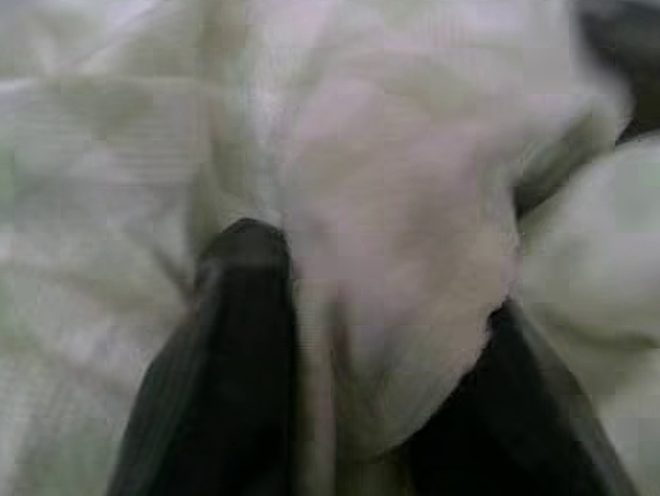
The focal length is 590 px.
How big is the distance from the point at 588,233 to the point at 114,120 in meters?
0.071

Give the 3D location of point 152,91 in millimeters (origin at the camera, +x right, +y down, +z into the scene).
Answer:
(-27, -24, 86)

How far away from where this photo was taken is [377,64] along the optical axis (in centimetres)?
8.2

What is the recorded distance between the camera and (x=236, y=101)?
93 millimetres

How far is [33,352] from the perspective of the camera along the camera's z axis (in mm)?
74

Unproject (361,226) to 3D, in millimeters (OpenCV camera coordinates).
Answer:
(4, -3, 67)

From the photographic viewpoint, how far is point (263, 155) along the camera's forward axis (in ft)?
0.289

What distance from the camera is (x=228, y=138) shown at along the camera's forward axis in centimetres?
9.0

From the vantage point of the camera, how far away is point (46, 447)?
6.9cm

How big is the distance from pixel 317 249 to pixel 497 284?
0.067 feet

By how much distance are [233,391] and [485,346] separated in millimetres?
26

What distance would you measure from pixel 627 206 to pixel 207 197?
0.204 ft

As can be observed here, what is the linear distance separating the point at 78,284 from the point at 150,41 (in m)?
0.040

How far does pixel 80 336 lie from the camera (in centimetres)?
7.7

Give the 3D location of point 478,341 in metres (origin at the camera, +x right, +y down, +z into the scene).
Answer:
(0.015, 0.010, 0.063)

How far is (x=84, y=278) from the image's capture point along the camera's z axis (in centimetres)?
8.1

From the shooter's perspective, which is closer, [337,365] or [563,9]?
[337,365]

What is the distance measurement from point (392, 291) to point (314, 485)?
2.3 cm

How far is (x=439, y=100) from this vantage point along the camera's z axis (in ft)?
0.254
